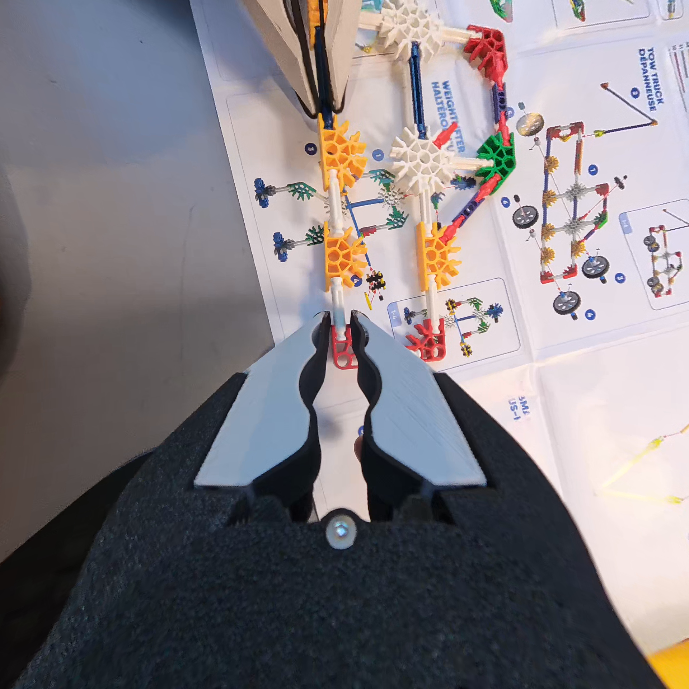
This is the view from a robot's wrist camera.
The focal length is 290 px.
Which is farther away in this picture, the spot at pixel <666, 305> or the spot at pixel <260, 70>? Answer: spot at pixel <666, 305>
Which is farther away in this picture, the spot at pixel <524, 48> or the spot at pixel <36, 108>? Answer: spot at pixel <524, 48>
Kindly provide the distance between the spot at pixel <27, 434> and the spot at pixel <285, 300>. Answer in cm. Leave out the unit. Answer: 14.0
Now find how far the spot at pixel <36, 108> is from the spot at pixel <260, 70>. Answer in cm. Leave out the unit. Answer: 11.3
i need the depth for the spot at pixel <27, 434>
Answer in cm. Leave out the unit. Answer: 14.0
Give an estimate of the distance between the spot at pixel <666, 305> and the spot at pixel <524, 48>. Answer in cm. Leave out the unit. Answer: 18.4
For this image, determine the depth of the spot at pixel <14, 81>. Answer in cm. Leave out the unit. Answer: 14.3
